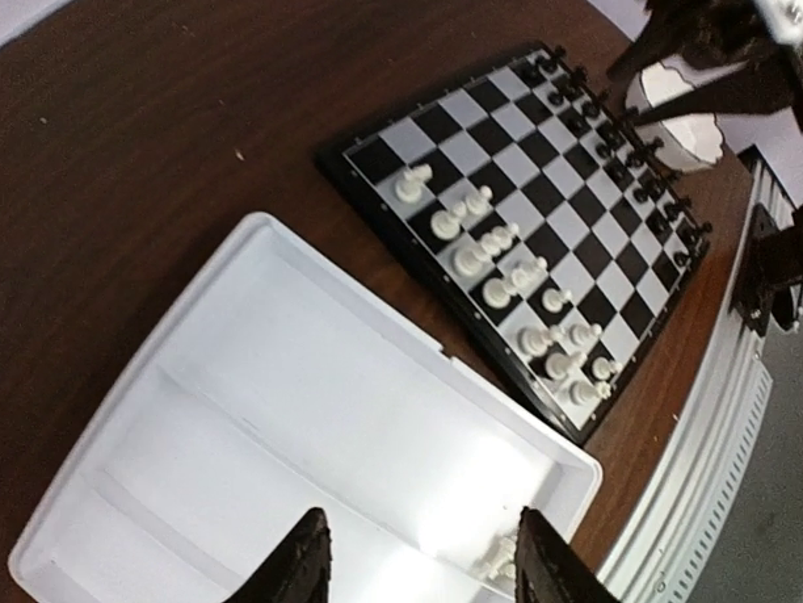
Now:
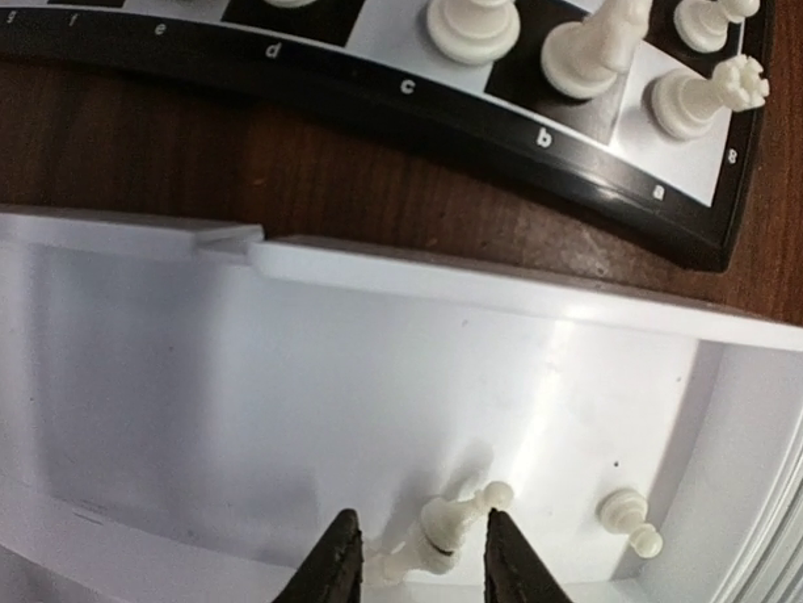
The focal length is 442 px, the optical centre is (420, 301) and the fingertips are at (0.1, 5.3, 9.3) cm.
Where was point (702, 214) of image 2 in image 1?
[575, 431]
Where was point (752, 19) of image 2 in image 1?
[618, 372]
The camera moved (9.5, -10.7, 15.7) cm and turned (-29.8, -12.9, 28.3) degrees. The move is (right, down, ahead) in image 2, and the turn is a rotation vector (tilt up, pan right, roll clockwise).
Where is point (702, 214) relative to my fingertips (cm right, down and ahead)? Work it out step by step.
Match in image 1: (575, 431)
Lens distortion: too large to triangulate
Depth by eye: about 9.5 cm
Right of the camera: about 7.1 cm
Down from the camera: about -2.2 cm
From the fingertips = (right, down, depth) - fingertips = (7.1, -2.2, 9.5) - (0.1, 5.3, 9.3) = (7.0, -7.5, 0.2) cm
Between the fingers? no
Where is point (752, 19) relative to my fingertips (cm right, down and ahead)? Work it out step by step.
Match in image 1: (618, 372)
Lens distortion: too large to triangulate
Depth by eye: about 8.6 cm
Right of the camera: about 9.7 cm
Down from the camera: about -8.3 cm
From the fingertips = (right, down, depth) - fingertips = (9.7, -8.3, 8.6) - (0.1, 5.3, 9.3) = (9.6, -13.6, -0.7) cm
Between the fingers? no
